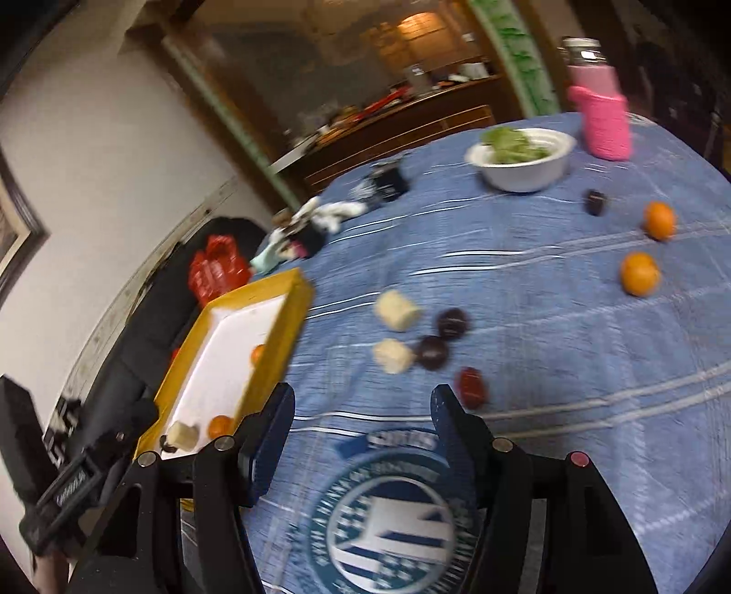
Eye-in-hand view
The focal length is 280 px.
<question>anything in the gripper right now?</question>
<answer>No, the gripper looks open and empty.</answer>
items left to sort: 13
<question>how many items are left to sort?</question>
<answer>13 items</answer>
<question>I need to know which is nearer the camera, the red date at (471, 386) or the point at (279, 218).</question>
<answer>The red date at (471, 386).</answer>
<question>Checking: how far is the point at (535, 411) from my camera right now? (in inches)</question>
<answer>5.6 in.</answer>
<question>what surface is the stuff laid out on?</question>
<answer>A table covered with a blue denim-look cloth with pale stripes and a round printed emblem.</answer>
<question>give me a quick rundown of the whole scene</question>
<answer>A table with a blue denim-look cover has small oranges, dark round items, a reddish date-like item and two pale chunks spread over it. A white bowl with something leafy green and a pink bottle sit toward the back, and a yellow-sided box with a white inside is on the left holding a few items. Black gripper fingers are in the foreground, with a dark seat and a cluttered wooden counter behind.</answer>
